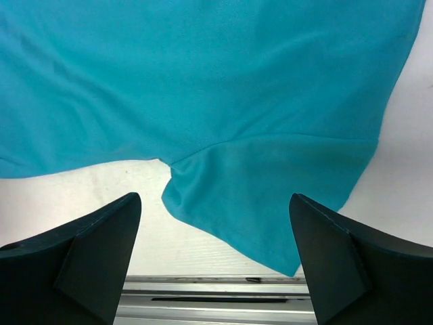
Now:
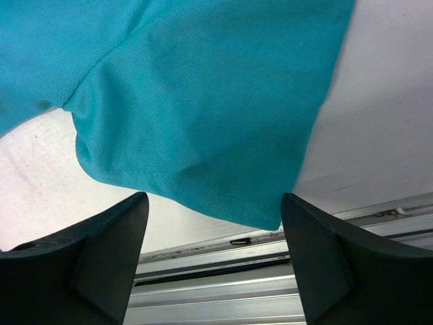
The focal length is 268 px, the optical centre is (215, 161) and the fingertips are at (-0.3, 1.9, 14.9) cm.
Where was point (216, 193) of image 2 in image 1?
[260, 245]
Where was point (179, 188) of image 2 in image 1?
[233, 235]
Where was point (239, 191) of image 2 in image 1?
[275, 246]
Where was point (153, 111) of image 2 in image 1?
[232, 183]
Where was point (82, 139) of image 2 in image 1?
[176, 188]
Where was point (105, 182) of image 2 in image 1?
[181, 220]
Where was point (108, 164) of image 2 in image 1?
[189, 209]
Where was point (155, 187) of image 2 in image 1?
[215, 230]
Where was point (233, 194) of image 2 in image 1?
[270, 247]
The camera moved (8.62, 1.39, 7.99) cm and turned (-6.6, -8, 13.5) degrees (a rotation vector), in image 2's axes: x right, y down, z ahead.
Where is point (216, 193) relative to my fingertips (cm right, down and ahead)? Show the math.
Same point in image 1: (260, 245)
Lens distortion: small
Without the rotation = (260, 245) rotated by (6.6, 8, -13.5) degrees = (313, 198)
Parallax in x = 313 - 216 = 97 px
Pixels from centre = 313 - 215 = 98 px
Depth = (focal length × move right - pixels from centre × move ahead) / parallax = (268 × 8.62 - 98 × 7.99) / 97 = (2310.16 - 783.02) / 97 = 1527.14 / 97 = 15.7 cm
Right of the camera = (x - centre x) × depth / focal length = (216 - 215) × 15.7 / 268 = 0.1 cm
Down from the camera = (y - centre y) × depth / focal length = (193 - 161) × 15.7 / 268 = 1.9 cm
Offset = (right, down, depth) - fingertips = (0.1, 1.9, 15.7) - (-0.3, 1.9, 14.9) = (0.4, 0.0, 0.8) cm
If I closed now, would that point be between the fingertips? maybe
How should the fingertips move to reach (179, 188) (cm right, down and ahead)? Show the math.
Same point in image 1: (233, 235)
Lens distortion: small
Without the rotation = (233, 235) rotated by (6.6, 8, -13.5) degrees = (283, 194)
Parallax in x = 283 - 179 = 104 px
Pixels from centre = 283 - 215 = 68 px
Depth = (focal length × move right - pixels from centre × move ahead) / parallax = (268 × 8.62 - 68 × 7.99) / 104 = (2310.16 - 543.32) / 104 = 1766.84 / 104 = 17.0 cm
Right of the camera = (x - centre x) × depth / focal length = (179 - 215) × 17.0 / 268 = -2.3 cm
Down from the camera = (y - centre y) × depth / focal length = (188 - 161) × 17.0 / 268 = 1.7 cm
Offset = (right, down, depth) - fingertips = (-2.3, 1.7, 17.0) - (-0.3, 1.9, 14.9) = (-2.0, -0.2, 2.1) cm
If I closed now, would that point be between the fingertips? maybe
